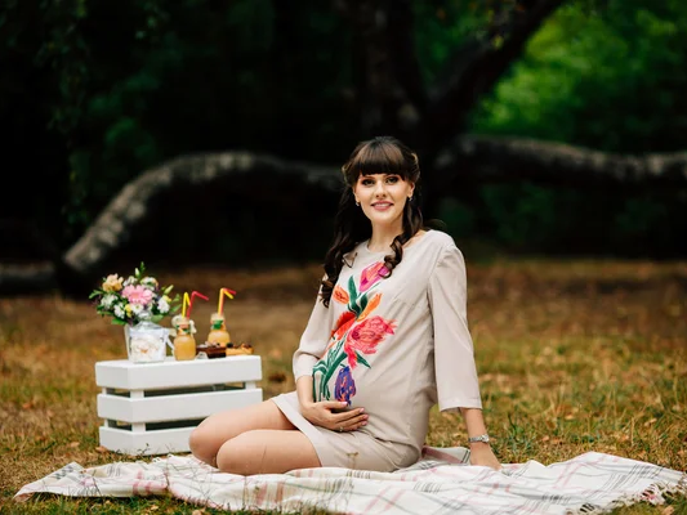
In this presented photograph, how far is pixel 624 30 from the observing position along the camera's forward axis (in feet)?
72.0

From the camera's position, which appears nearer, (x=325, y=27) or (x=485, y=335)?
(x=485, y=335)

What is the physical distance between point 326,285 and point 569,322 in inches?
252

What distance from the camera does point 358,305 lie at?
4.31 metres

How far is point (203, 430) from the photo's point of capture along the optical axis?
4416 mm

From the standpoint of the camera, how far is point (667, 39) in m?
20.9

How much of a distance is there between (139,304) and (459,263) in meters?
1.80

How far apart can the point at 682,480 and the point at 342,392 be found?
1413 mm

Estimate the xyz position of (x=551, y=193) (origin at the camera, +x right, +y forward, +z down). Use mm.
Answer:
(4453, 22215, -1369)

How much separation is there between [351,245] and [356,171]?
0.36 m

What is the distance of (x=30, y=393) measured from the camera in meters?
7.03

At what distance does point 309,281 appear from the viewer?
15.9 meters

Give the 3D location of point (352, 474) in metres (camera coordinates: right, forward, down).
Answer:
(0.03, 4.01, 0.84)

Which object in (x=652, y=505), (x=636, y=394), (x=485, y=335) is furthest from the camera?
(x=485, y=335)

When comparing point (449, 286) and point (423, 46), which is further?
point (423, 46)

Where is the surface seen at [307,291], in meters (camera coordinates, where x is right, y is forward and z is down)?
(-0.50, 14.28, 0.47)

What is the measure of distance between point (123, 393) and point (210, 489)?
1567mm

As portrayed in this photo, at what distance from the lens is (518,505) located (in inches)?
150

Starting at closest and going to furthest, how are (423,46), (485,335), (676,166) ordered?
(485,335) → (676,166) → (423,46)

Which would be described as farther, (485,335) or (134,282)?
(485,335)

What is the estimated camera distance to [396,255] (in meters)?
4.28

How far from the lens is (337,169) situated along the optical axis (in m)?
14.8

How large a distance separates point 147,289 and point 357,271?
1375mm
